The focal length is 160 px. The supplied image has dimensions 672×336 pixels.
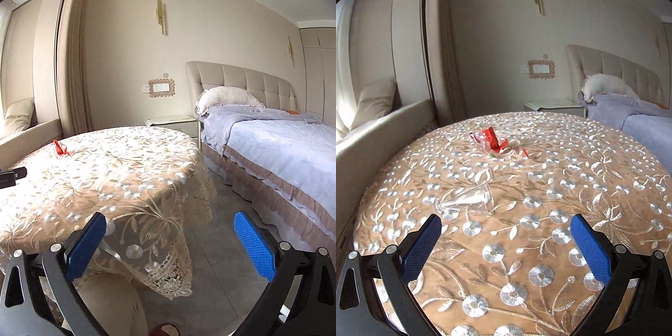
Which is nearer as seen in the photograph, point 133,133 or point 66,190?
point 66,190

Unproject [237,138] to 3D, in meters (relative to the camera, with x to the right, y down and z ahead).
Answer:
(0.449, -0.190, 0.943)

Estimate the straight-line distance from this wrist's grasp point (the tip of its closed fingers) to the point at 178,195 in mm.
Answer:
128

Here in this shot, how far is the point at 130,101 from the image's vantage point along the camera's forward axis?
1516 mm

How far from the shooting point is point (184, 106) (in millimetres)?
1656

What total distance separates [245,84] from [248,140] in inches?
47.94

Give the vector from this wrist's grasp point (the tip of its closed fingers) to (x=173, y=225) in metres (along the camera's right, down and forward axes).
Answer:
(0.006, 0.049, 0.103)

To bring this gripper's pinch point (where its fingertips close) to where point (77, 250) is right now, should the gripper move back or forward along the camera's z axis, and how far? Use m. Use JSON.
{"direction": "back", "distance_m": 0.063}

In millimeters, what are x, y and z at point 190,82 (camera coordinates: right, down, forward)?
(236, -882, 1463)

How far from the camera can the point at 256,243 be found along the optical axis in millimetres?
74

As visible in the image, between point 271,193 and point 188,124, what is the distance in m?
0.943

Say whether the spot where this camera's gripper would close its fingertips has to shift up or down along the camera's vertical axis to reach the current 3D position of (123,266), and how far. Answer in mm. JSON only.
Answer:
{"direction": "down", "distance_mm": 97}

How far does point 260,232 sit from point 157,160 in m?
0.285

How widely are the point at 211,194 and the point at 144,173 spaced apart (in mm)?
222

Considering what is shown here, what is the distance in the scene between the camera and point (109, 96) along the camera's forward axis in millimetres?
1430

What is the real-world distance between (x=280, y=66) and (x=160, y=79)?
1.953 m

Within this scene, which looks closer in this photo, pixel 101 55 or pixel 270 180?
pixel 270 180

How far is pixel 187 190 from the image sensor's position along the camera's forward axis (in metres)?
0.285

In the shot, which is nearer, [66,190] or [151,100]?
[66,190]

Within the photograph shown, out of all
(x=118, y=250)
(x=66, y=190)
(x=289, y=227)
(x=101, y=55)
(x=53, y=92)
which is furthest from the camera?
(x=101, y=55)

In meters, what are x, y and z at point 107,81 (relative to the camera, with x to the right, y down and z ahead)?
(-0.611, -0.878, 1.361)

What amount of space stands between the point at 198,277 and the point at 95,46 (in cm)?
201.9

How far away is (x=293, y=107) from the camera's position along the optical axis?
1.800 metres

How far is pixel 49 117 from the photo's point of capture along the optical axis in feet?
3.306

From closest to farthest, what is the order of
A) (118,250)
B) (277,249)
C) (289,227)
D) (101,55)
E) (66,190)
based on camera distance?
(277,249) → (118,250) → (66,190) → (289,227) → (101,55)

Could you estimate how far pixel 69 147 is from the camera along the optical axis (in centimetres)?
54.0

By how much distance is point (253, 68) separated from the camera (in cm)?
158.4
